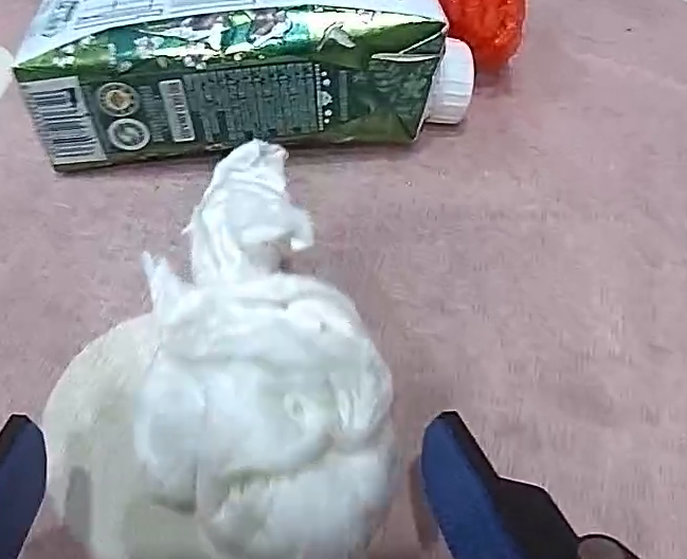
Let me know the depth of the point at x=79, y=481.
5.3 inches
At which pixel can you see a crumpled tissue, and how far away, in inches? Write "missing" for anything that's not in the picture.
x=266, y=412, 4.3 inches
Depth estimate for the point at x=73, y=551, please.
4.9 inches
